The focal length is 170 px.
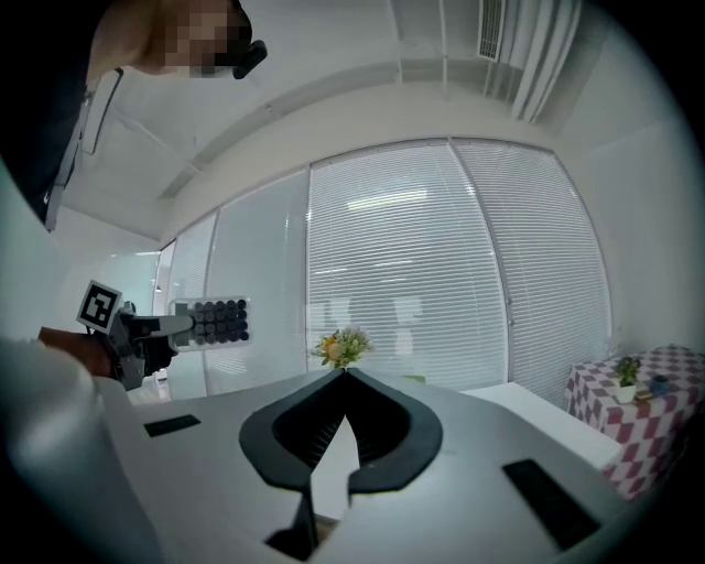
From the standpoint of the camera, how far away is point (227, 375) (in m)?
0.96

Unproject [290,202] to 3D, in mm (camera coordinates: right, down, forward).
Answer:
(-429, -551, 1076)

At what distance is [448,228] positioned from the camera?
2.535ft

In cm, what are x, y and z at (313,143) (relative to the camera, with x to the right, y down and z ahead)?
(-31.1, -113.0, 113.5)

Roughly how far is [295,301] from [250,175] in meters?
1.31

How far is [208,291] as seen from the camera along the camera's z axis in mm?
1156

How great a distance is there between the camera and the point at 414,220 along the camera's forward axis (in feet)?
2.72

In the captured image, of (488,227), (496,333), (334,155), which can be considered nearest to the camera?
(496,333)

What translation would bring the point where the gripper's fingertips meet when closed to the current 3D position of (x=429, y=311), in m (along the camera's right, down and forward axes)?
(0.374, 0.094, 0.627)

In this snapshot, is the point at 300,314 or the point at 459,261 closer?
the point at 459,261

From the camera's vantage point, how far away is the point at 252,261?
1.07m

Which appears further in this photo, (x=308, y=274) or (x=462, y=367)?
(x=308, y=274)

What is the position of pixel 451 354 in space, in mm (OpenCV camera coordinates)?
(466, 346, 669)

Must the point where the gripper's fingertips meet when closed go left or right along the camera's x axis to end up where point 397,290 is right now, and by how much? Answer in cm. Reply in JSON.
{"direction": "right", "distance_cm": 23.1}

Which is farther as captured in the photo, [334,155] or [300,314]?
[334,155]

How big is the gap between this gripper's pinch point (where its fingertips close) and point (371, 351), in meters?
0.73

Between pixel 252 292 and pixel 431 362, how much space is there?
3.693ft

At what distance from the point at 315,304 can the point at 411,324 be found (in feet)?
1.66

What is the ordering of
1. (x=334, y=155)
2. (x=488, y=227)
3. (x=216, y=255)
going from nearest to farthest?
(x=488, y=227) < (x=334, y=155) < (x=216, y=255)

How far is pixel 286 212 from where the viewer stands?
106.6 cm

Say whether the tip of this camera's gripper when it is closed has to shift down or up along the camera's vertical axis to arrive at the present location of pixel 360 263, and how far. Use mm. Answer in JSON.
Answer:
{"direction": "up", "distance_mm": 138}

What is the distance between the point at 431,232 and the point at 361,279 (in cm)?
43.5

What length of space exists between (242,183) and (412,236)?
1.58 m

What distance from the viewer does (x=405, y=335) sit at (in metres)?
0.74

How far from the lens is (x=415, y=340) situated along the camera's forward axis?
725 millimetres

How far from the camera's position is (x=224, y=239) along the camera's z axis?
47.64 inches

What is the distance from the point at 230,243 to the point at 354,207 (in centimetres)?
103.5
